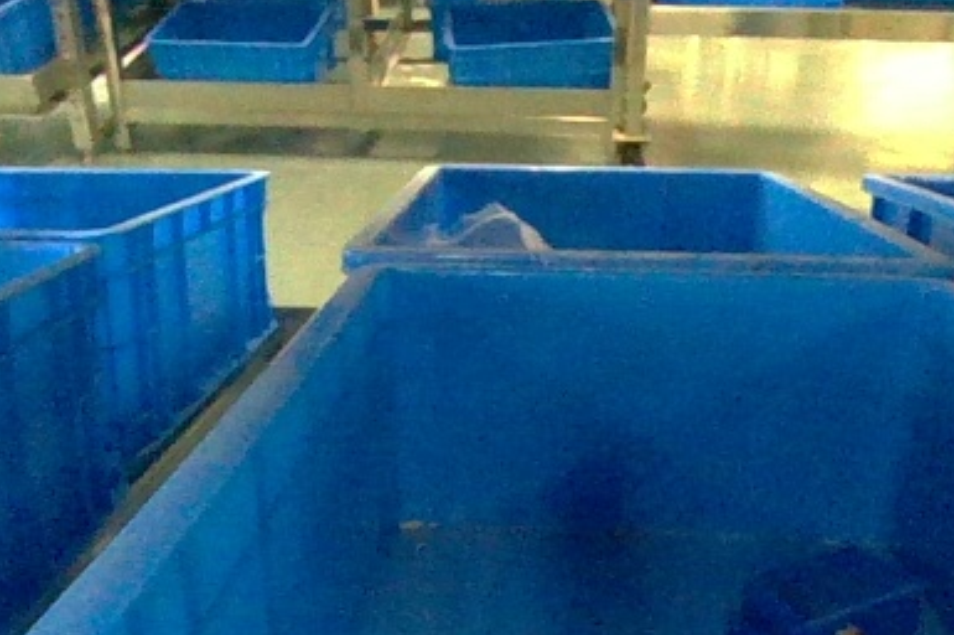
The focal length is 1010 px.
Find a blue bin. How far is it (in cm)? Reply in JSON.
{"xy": [717, 219], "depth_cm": 97.9}
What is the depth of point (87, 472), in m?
0.585
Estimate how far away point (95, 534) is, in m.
0.591
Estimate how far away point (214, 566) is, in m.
0.271
